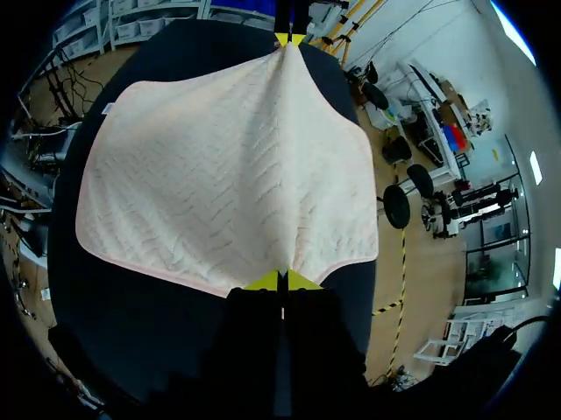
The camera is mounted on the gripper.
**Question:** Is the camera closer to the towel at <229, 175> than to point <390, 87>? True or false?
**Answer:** True.

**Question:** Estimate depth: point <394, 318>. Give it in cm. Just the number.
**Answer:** 125.9

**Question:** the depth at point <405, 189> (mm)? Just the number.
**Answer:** 1388

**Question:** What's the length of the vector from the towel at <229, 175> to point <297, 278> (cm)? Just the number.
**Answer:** 17.1

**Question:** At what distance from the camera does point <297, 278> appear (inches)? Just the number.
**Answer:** 4.0

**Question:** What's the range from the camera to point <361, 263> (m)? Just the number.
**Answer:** 0.350

